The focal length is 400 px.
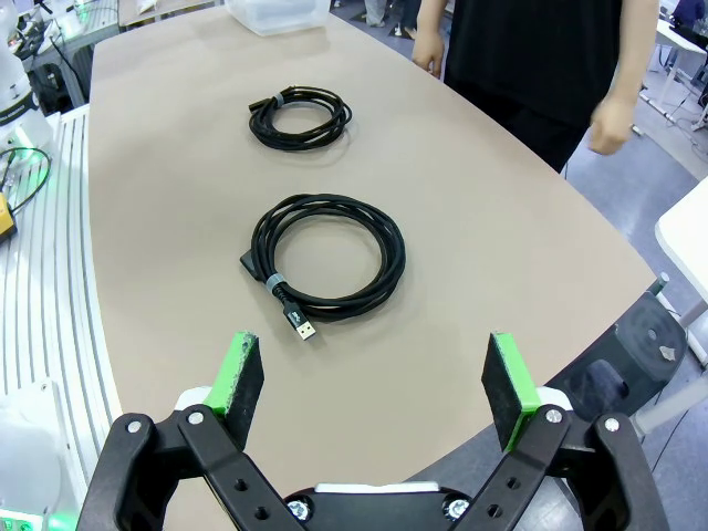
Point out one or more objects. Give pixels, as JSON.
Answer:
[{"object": "pale tie band", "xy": [276, 282]}, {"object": "smaller black coiled cable", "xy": [336, 115]}]

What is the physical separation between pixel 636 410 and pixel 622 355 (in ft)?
0.706

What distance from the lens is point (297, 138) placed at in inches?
19.20

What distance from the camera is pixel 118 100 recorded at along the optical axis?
58.9cm

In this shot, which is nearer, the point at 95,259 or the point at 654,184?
the point at 95,259

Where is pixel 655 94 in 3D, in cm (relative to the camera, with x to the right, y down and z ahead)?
(319.9, -194.5, 306.0)

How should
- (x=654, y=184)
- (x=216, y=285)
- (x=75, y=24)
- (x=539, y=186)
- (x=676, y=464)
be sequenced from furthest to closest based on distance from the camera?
(x=654, y=184) > (x=75, y=24) > (x=676, y=464) > (x=539, y=186) > (x=216, y=285)

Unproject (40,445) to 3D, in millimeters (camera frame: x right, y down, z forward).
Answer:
(-391, 209, 351)

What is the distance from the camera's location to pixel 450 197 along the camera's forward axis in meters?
0.464

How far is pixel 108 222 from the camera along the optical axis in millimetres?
415

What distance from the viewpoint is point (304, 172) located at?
0.475 meters

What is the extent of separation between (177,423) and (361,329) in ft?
0.878

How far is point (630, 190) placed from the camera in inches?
77.36

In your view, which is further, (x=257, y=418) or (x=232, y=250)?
(x=232, y=250)

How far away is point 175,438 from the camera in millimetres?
90

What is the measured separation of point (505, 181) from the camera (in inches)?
19.27

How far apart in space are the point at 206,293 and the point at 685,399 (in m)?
0.874

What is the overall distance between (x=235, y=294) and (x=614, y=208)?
2.161m
